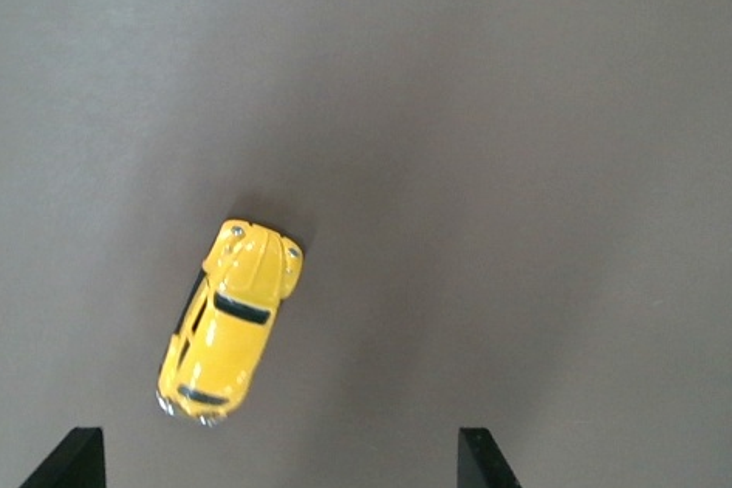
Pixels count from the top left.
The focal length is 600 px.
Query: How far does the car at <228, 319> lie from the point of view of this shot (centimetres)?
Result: 29.8
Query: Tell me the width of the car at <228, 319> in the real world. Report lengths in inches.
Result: 1.8
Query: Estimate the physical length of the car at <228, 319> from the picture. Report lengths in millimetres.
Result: 110
